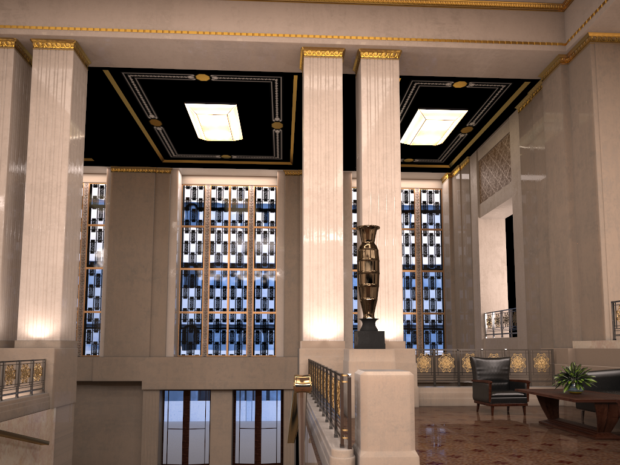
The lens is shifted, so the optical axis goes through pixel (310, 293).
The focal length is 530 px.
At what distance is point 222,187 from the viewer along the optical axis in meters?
16.8

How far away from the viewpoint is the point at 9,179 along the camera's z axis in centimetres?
924

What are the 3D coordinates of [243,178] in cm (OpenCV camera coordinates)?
(-209, -362, 1680)

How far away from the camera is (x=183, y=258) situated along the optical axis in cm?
1651

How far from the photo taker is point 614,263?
28.8ft

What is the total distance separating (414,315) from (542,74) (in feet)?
26.5

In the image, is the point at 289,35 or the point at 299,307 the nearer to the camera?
the point at 289,35

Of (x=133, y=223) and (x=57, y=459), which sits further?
(x=133, y=223)

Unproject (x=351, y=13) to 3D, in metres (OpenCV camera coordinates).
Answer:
(0.74, -5.02, 9.56)

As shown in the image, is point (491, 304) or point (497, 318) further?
point (491, 304)

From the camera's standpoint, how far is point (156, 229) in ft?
52.2

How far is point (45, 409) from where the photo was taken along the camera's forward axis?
8356 mm

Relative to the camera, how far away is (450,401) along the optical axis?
8.99 meters

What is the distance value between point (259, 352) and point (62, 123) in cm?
894

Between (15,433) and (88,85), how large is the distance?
23.7ft

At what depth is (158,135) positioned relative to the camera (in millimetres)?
14036

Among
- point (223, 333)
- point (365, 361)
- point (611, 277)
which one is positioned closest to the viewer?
point (365, 361)

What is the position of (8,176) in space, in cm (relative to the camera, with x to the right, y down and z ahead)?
(-519, -202, 918)

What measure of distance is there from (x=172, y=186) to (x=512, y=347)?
418 inches

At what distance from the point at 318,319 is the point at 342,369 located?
38.3 inches

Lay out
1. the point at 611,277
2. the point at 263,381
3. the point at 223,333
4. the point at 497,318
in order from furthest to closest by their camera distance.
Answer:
the point at 223,333 > the point at 263,381 > the point at 497,318 > the point at 611,277

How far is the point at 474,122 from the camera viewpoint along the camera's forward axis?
43.2ft

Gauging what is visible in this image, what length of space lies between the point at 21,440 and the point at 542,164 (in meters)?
10.4
